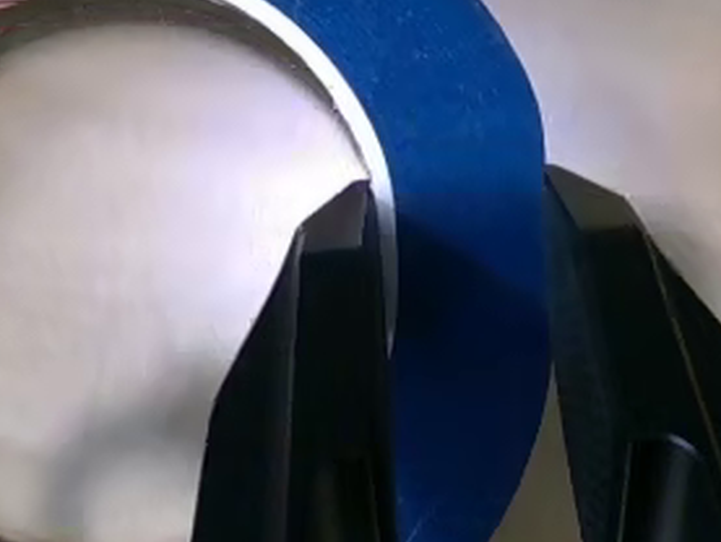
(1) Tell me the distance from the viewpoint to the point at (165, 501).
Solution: About 16.7 cm.
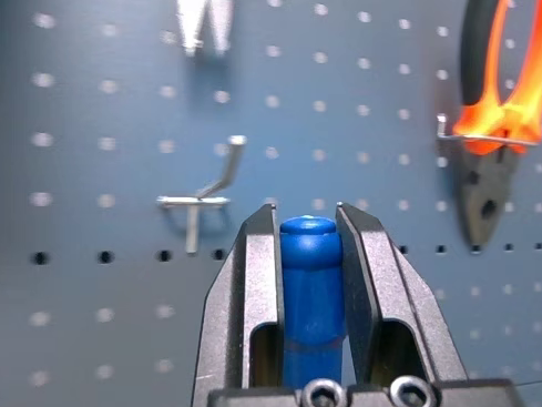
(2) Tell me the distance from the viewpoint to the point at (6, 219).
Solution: About 21.5 cm.
